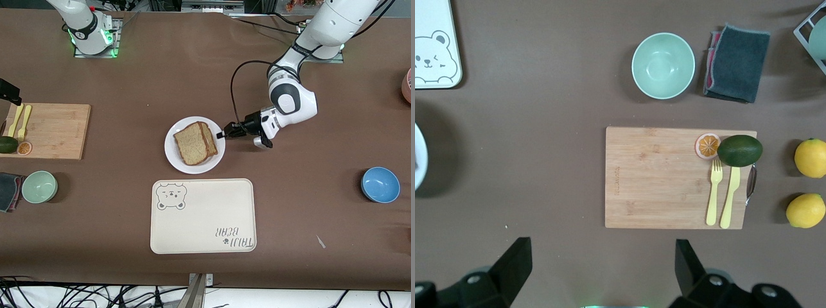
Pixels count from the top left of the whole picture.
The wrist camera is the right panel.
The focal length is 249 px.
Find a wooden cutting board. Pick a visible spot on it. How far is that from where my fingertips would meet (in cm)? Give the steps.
Where the fingertips would meet: at (605, 245), depth: about 16.4 cm
Wooden cutting board: at (659, 180), depth: about 55.9 cm
Ahead = object depth - fingertip depth = 55.9 - 16.4 = 39.5 cm
Right of the fingertips: about 9.5 cm
Down from the fingertips: about -0.4 cm
Total distance = sqrt(ahead^2 + right^2 + down^2) = sqrt(39.5^2 + 9.5^2 + (-0.4)^2) = 40.6 cm
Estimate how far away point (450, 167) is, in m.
0.562
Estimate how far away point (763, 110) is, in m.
0.538
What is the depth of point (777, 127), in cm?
54.7
